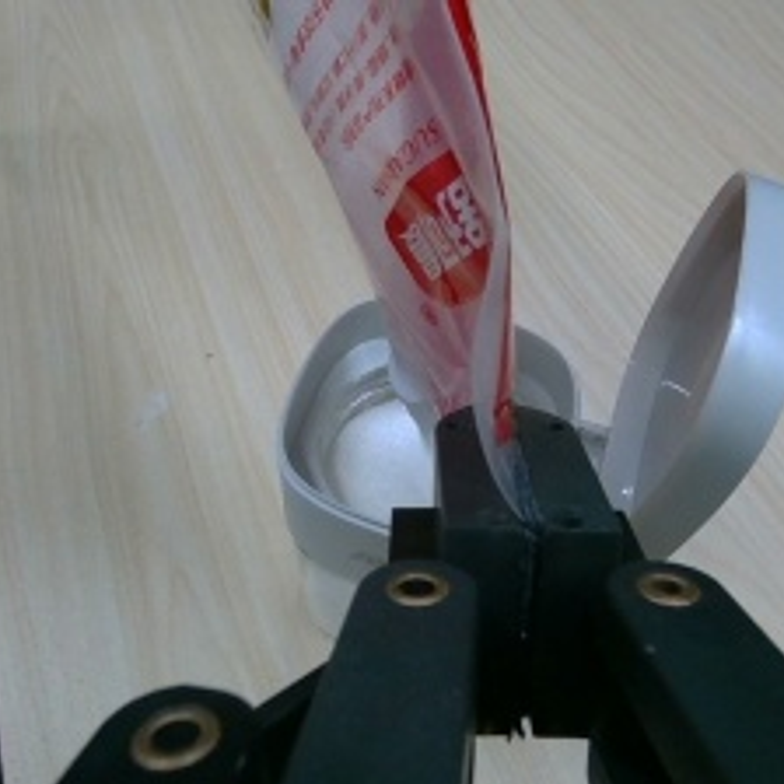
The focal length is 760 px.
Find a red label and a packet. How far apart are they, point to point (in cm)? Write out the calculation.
Red label: at (435, 218), depth ~ 12.1 cm
Packet: at (400, 75), depth ~ 11.0 cm
Offset in the image plane ~ 1.9 cm
Depth offset = 12.1 - 11.0 = 1.1 cm
Distance = sqrt(offset in the image plane**2 + depth offset**2) = sqrt(1.9**2 + 1.1**2) = 2.2 cm
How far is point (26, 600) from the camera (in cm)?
26.9
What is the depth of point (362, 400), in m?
0.225
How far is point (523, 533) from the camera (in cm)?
8.4
